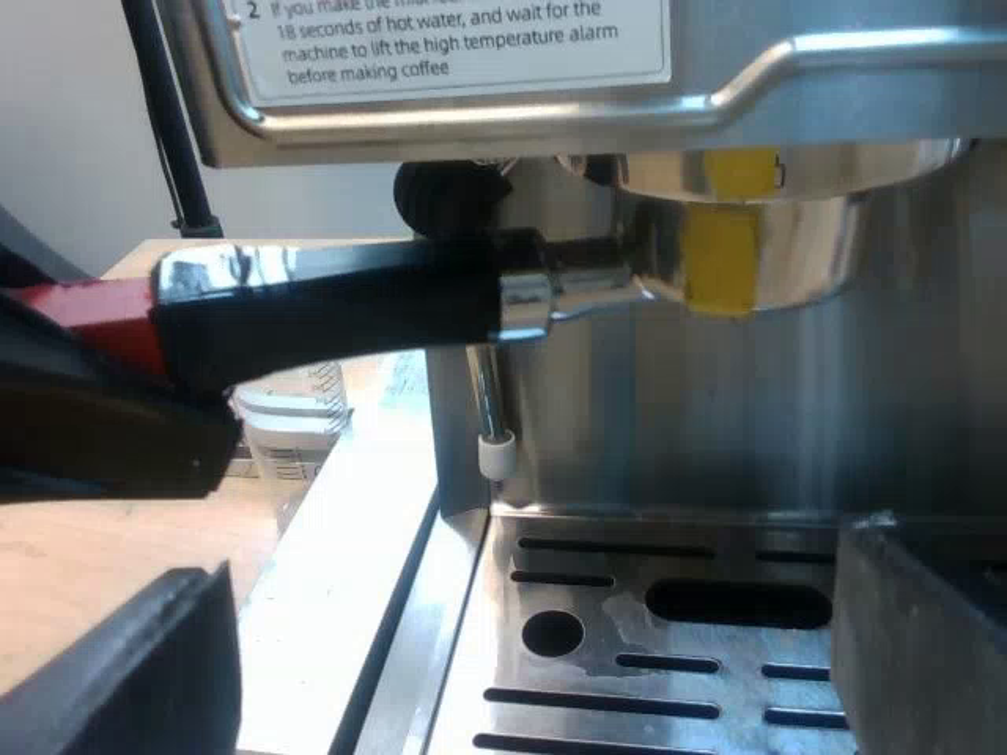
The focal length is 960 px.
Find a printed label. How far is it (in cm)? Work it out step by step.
Pixel: (457, 40)
Edges: (216, 61), (671, 61)
Size in the image = 671 − 216 = 455 px
Actual size ≈ 7.4 cm
Depth = focal length × actual size / size in the image = 960 × 7.4 / 455 = 15.6 cm
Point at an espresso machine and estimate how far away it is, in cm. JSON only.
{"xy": [520, 126], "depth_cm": 15.8}
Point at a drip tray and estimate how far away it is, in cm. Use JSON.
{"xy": [660, 631], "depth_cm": 29.3}
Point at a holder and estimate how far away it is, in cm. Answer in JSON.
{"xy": [757, 238], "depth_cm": 20.3}
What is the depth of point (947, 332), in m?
0.286
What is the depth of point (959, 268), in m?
0.275
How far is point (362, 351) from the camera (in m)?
0.216
